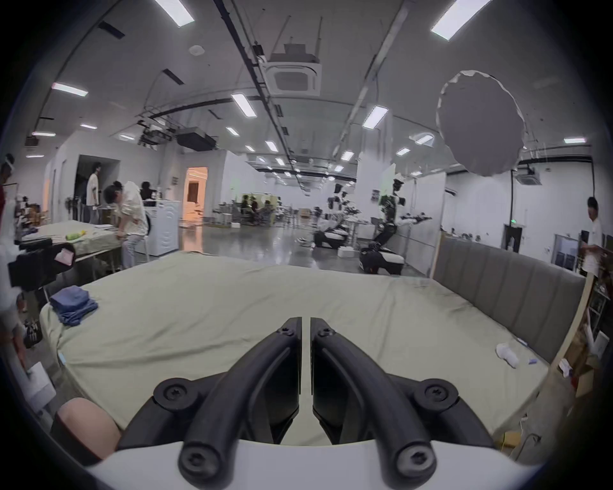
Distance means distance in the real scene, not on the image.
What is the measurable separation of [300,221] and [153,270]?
7.038 m

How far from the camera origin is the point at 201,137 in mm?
5267

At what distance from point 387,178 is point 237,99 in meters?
4.111

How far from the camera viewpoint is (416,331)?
1.760 ft

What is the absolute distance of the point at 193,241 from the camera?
351.7cm

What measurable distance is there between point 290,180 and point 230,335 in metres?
8.311

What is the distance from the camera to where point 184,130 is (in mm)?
4747

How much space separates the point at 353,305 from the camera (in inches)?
29.11

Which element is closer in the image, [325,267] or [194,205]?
[325,267]

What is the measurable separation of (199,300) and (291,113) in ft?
27.693

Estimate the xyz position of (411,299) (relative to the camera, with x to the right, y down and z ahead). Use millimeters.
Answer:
(548, 279, 819)

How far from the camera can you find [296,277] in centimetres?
101.2

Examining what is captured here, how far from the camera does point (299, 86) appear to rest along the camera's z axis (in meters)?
2.599

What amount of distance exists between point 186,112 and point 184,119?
307 millimetres

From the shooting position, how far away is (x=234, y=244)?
3716 millimetres

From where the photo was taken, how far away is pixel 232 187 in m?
7.464

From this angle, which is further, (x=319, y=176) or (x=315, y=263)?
(x=319, y=176)

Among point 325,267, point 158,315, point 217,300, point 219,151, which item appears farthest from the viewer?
point 219,151

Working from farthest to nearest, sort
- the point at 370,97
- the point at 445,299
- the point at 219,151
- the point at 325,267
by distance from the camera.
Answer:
the point at 219,151 → the point at 370,97 → the point at 325,267 → the point at 445,299

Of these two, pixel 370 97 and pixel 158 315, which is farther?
pixel 370 97

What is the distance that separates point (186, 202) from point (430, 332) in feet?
28.996

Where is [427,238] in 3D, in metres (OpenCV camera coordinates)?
(2.065, -0.120, 2.648)

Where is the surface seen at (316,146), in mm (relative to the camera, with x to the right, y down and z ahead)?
(482, -4897, 8143)
